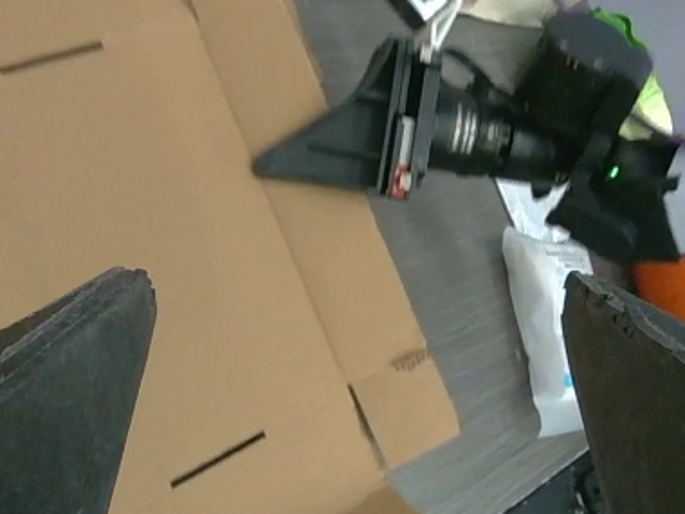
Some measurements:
the point at (381, 395) z distance from camera ... 47.3 cm
depth of the point at (229, 513) ... 43.0 cm
the point at (395, 374) depth from viewpoint ... 47.5 cm
